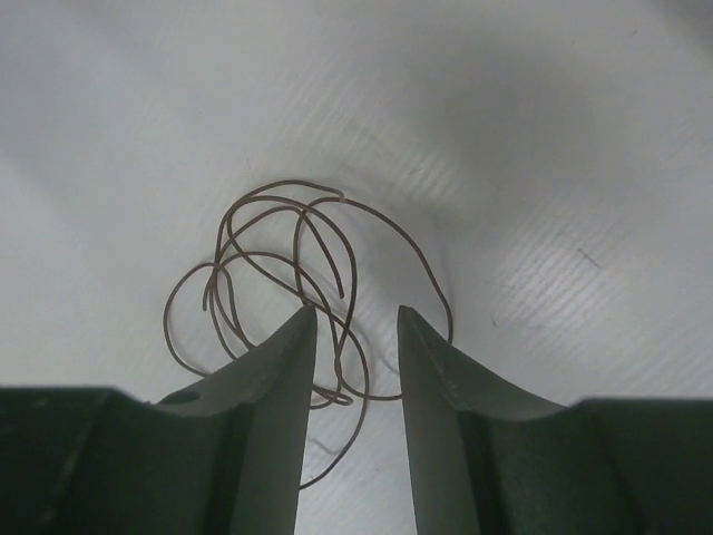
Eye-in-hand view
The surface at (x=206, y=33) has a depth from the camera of 180 millimetres.
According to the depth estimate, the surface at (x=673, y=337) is 161 millimetres from the camera.
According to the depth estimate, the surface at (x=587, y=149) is 155 millimetres from the camera.
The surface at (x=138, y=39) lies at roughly 188 millimetres from the camera.
